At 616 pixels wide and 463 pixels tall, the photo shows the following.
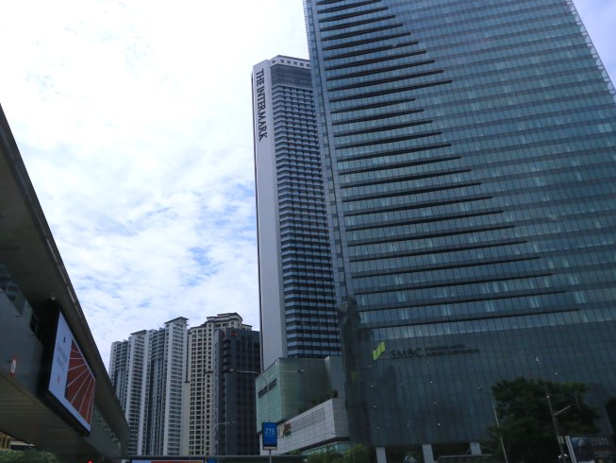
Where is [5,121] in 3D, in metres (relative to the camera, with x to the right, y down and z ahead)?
(-9.00, -3.25, 13.43)

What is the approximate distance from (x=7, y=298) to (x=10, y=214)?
3.29 metres

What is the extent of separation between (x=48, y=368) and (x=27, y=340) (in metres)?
2.53

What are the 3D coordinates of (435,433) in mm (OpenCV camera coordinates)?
(19201, 31647, 79066)

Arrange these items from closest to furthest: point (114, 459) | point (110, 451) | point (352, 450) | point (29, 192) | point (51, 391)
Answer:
point (29, 192), point (51, 391), point (110, 451), point (114, 459), point (352, 450)

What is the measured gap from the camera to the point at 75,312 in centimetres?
2589

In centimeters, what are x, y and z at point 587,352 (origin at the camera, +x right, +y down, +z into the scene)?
(4298, 1931, 8346)

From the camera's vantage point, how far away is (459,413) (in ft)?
264

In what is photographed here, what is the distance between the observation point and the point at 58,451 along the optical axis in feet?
140

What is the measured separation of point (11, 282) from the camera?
743 inches

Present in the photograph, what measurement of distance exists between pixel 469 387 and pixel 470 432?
271 inches

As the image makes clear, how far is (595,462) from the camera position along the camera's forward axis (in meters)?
38.3

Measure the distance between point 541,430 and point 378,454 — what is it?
33.3 m

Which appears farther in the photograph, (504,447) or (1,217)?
(504,447)

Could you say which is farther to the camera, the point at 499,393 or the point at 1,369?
the point at 499,393

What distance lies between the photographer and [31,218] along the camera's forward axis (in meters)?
17.0

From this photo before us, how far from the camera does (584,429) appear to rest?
167ft

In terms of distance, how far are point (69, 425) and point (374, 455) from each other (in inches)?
2373

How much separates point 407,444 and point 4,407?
6769 cm

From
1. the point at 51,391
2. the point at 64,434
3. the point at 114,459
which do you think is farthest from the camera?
the point at 114,459

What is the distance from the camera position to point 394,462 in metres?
78.2

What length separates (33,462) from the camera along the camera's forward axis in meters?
40.7

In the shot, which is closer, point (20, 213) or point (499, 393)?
point (20, 213)
